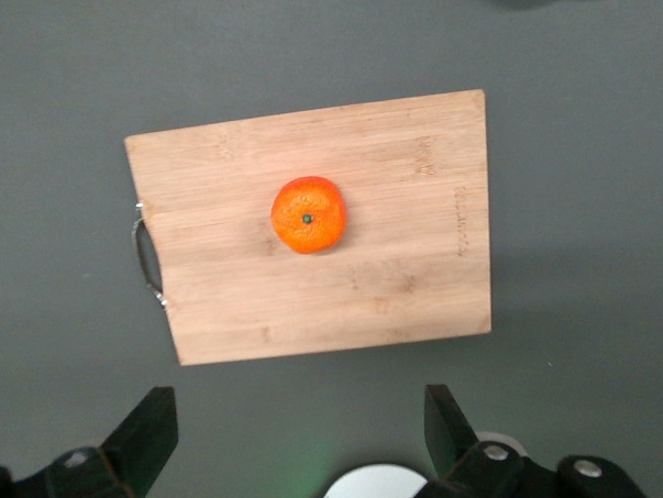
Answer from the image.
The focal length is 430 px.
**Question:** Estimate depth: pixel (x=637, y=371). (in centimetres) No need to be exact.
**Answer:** 46

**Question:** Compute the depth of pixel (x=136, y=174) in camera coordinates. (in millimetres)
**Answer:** 402

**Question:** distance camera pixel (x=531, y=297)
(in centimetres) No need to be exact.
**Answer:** 44

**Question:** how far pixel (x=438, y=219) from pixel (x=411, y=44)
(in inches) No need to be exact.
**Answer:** 6

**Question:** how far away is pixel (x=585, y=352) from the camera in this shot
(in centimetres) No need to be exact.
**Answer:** 46

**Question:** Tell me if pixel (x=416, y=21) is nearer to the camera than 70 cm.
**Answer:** Yes

